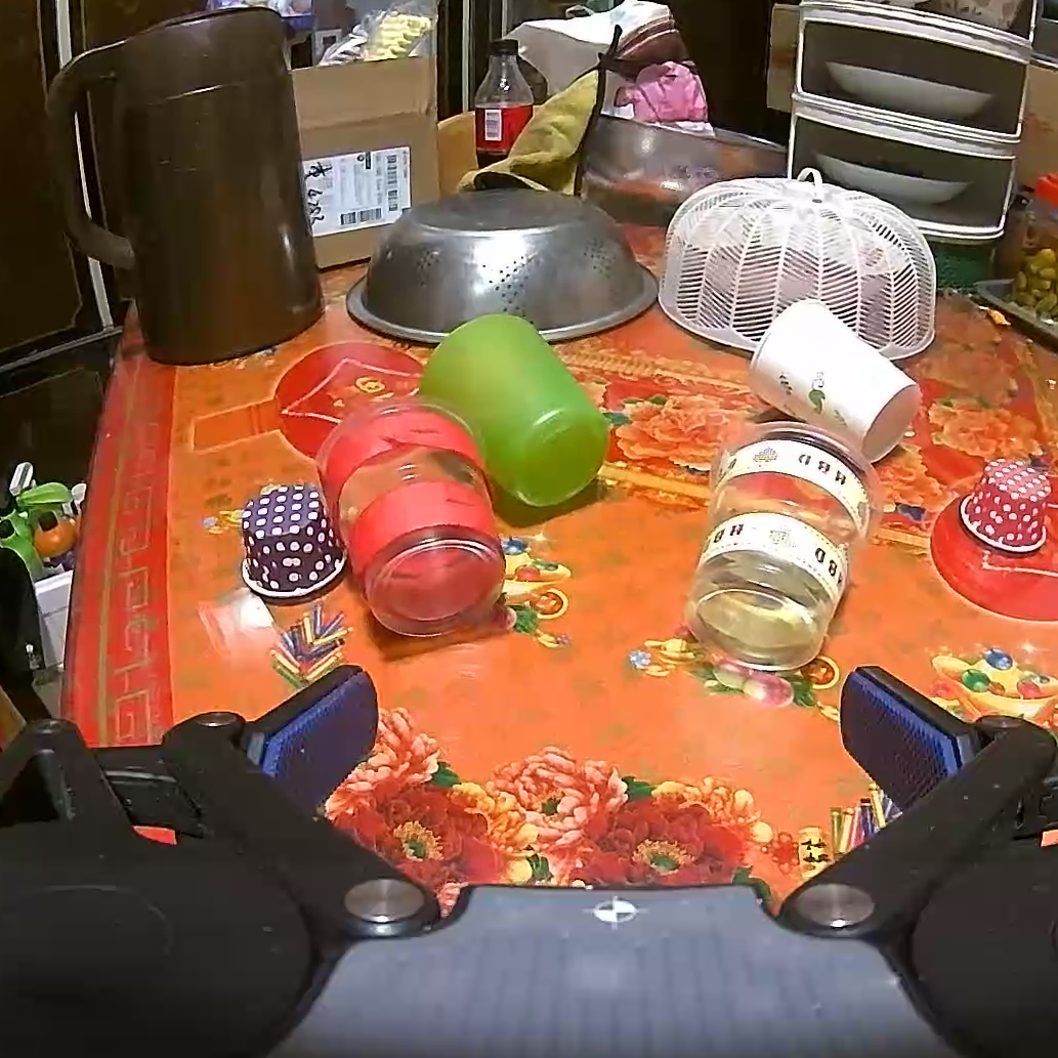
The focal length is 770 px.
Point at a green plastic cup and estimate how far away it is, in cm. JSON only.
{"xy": [518, 407], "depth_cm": 33.7}
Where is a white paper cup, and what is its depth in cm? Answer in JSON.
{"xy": [834, 379], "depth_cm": 38.6}
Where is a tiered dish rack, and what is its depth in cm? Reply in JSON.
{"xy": [916, 31], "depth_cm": 52.2}
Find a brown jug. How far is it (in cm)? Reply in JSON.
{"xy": [209, 184], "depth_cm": 44.5}
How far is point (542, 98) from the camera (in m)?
0.726
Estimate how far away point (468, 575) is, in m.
0.275
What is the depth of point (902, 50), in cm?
55.8
